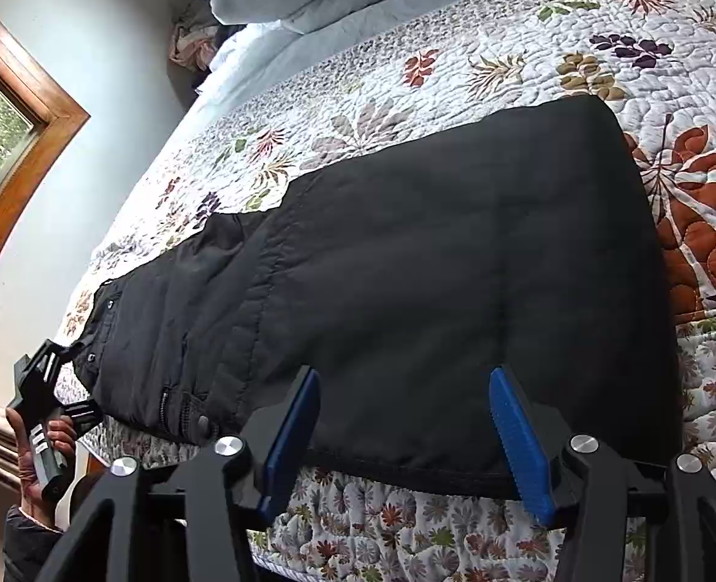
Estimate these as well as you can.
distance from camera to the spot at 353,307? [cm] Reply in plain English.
The spot at 353,307 is at a depth of 18.9 centimetres.
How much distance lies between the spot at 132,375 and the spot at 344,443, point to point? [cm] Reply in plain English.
The spot at 132,375 and the spot at 344,443 are 29.7 centimetres apart.
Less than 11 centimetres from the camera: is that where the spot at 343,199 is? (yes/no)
No.
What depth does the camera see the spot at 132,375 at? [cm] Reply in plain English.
The spot at 132,375 appears at a camera distance of 34.1 centimetres.
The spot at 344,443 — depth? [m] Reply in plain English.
The distance between the lens and the spot at 344,443 is 0.159 metres.
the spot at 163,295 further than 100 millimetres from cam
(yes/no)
Yes.
